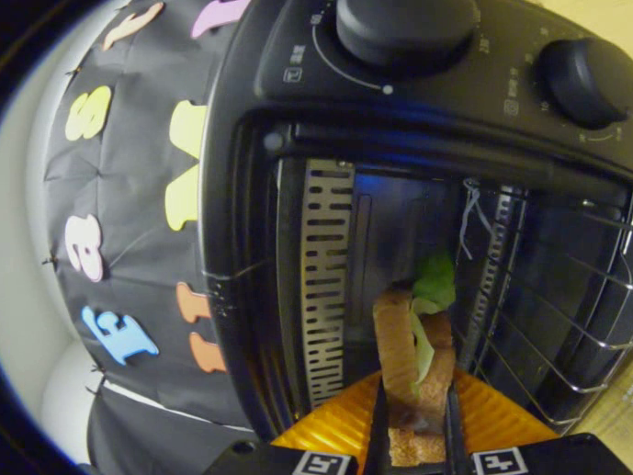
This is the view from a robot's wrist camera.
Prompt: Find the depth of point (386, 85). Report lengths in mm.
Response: 66

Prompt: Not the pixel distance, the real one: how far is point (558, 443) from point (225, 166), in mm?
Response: 131

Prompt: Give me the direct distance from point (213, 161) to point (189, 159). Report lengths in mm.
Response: 682

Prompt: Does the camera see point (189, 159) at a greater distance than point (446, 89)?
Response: Yes

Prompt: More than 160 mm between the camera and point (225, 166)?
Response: No

